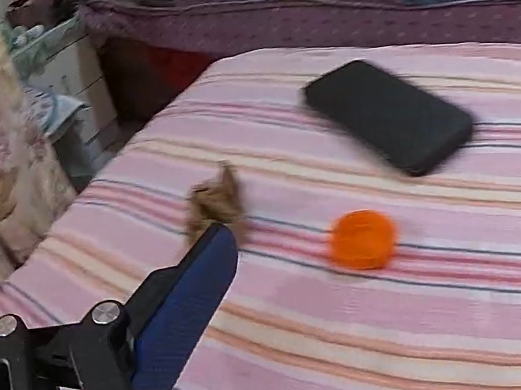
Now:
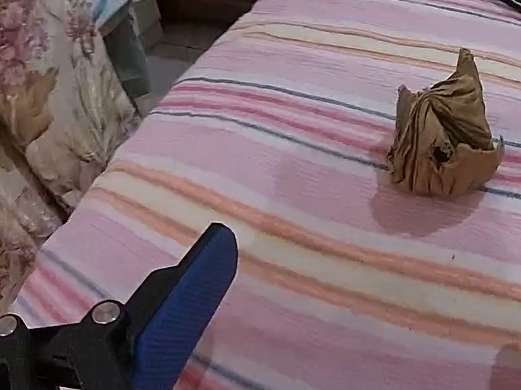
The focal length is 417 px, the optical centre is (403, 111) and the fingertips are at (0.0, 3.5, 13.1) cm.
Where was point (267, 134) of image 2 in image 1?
[133, 216]
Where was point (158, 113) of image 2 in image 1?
[77, 202]
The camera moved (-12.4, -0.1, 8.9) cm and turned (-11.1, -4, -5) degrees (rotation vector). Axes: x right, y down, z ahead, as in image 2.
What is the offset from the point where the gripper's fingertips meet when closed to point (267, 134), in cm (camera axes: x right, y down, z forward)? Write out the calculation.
Same point in image 1: (133, 216)
Lens distortion: too large to triangulate
Estimated depth ≈ 18.8 cm
Right of the camera ≈ -6.4 cm
Down from the camera ≈ 1.1 cm
From the fingertips = (right, down, depth) − fingertips = (-6.4, 1.1, 18.8) − (0.0, 3.5, 13.1) = (-6.4, -2.4, 5.7) cm
Between the fingers? no
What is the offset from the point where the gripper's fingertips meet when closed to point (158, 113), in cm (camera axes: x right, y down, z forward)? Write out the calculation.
Same point in image 1: (77, 202)
Lens distortion: too large to triangulate
Estimated depth ≈ 20.3 cm
Right of the camera ≈ -13.7 cm
Down from the camera ≈ 0.1 cm
From the fingertips = (right, down, depth) − fingertips = (-13.7, 0.1, 20.3) − (0.0, 3.5, 13.1) = (-13.7, -3.4, 7.2) cm
Between the fingers? no
